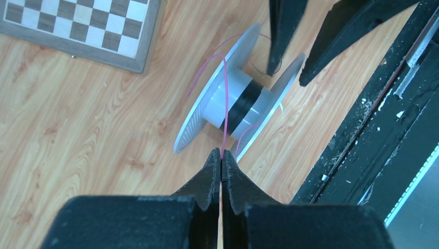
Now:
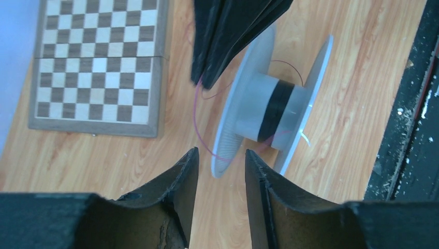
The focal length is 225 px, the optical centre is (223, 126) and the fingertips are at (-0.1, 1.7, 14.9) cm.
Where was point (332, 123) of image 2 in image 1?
[306, 98]
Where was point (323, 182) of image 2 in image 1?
[285, 147]
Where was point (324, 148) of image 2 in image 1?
[294, 118]
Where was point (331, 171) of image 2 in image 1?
[294, 139]
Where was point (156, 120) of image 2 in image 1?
[144, 56]
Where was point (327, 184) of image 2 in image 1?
[289, 149]
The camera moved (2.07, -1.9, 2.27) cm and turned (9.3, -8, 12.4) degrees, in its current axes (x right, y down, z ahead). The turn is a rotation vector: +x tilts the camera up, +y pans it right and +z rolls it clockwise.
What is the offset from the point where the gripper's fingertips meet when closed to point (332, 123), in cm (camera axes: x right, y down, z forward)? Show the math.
In image 1: (306, 98)
Lens distortion: small
Corrected for the turn = (306, 98) rotated by (-9.3, 8, -12.4) degrees = (338, 112)
Shift in y = 112 − 123 = -11 px
Pixels from centre = 112 − 126 = -14 px
Depth = (focal length × move down − pixels from centre × move ahead) ÷ shift = (225 × (-1.9) − (-14) × 2.27) ÷ (-11) = (-427.5 − (-31.78)) ÷ (-11) = -395.72 ÷ (-11) = 36.0 cm
Right of the camera = (x − centre x) × depth ÷ focal length = (332 − 223) × 36.0 ÷ 225 = 17.4 cm
Down from the camera = (y − centre y) × depth ÷ focal length = (123 − 126) × 36.0 ÷ 225 = -0.5 cm
Offset = (right, down, depth) − fingertips = (17.4, -0.5, 36.0) − (-0.1, 1.7, 14.9) = (17.5, -2.2, 21.1) cm
Between the fingers? no
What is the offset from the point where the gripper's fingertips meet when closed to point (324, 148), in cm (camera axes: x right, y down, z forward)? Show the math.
In image 1: (294, 118)
Lens distortion: small
Corrected for the turn = (294, 118) rotated by (-9.3, 8, -12.4) degrees = (331, 135)
Shift in y = 135 − 148 = -13 px
Pixels from centre = 135 − 126 = 9 px
Depth = (focal length × move down − pixels from centre × move ahead) ÷ shift = (225 × (-1.9) − 9 × 2.27) ÷ (-13) = (-427.5 − 20.43) ÷ (-13) = -447.93 ÷ (-13) = 34.5 cm
Right of the camera ≈ 15.7 cm
Down from the camera ≈ 3.4 cm
Offset = (right, down, depth) − fingertips = (15.7, 3.4, 34.5) − (-0.1, 1.7, 14.9) = (15.8, 1.7, 19.6) cm
Between the fingers? no
